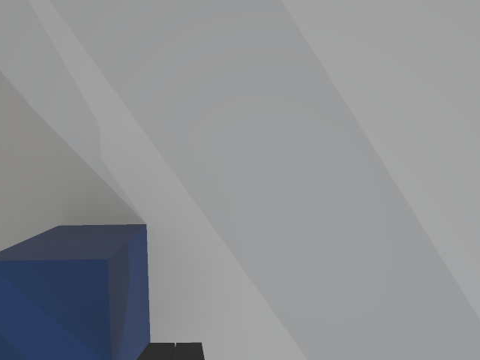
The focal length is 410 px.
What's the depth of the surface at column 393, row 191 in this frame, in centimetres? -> 15.4cm
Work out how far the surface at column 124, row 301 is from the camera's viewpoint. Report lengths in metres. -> 0.119m
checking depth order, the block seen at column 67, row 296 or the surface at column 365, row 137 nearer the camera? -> the block seen at column 67, row 296
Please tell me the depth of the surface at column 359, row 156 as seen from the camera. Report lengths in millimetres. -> 152mm
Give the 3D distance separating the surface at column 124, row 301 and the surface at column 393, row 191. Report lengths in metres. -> 0.102m
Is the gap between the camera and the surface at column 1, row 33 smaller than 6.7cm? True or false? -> false
